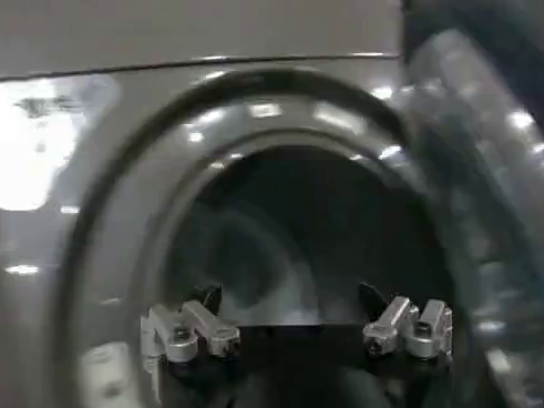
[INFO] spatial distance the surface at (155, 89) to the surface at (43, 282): 0.225m
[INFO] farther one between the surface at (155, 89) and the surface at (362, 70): The surface at (362, 70)
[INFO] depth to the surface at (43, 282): 0.317m
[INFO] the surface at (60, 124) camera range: 0.360m
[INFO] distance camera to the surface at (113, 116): 0.380m
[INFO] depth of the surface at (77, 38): 0.394m
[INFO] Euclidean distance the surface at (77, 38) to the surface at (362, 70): 0.370m
